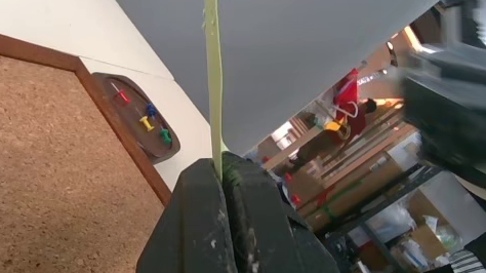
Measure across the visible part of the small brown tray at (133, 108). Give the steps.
True size ≈ 9.3 cm
Edges: (105, 73), (171, 157)
Size in pixels = √((171 − 105)² + (157 − 73)²) = 107 px
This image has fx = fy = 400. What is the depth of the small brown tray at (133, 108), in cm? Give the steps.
Depth = focal length × true size / size in pixels = 400 × 9.3 / 107 = 34.8 cm
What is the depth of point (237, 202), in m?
0.071
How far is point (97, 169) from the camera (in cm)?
23.3
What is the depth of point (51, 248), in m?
0.164
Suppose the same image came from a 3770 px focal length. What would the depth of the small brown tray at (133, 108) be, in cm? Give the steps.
Depth = focal length × true size / size in pixels = 3770 × 9.3 / 107 = 327.7 cm
